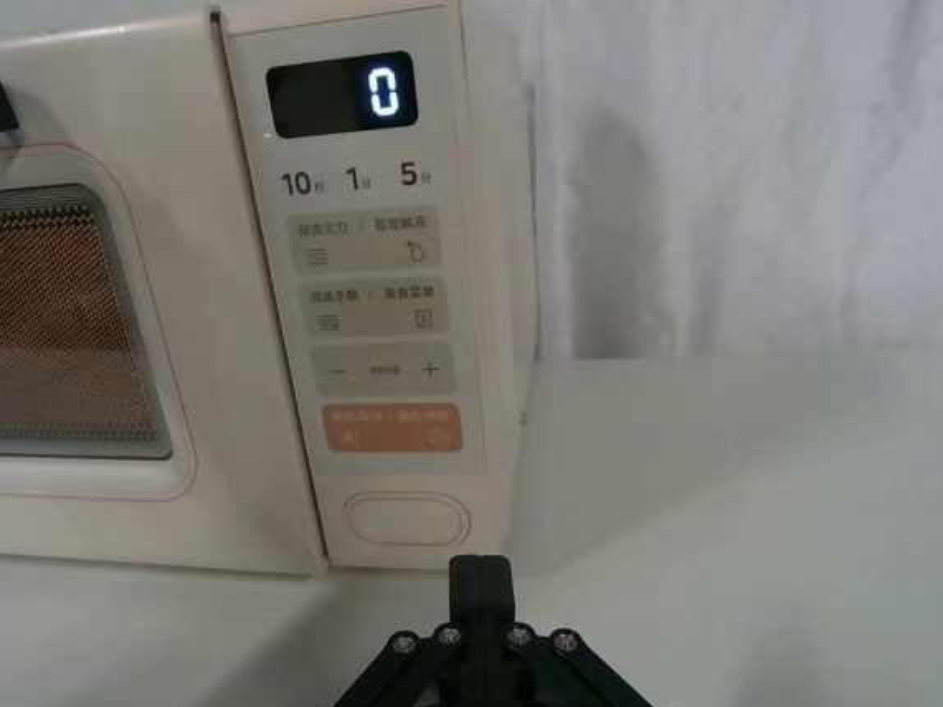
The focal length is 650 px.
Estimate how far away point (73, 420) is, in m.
0.31
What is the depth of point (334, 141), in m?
0.23
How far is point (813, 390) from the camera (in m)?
0.45
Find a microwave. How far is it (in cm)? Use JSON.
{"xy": [390, 294], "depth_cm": 24.8}
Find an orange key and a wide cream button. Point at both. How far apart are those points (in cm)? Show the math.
Orange key: at (392, 430), depth ≈ 27.2 cm
Wide cream button: at (405, 521), depth ≈ 29.0 cm
Offset across the image ≈ 4.3 cm
Depth offset = 29.0 - 27.2 = 1.8 cm
Distance = √(offset across the image² + depth offset²) = √(4.3² + 1.8²) = 4.7 cm
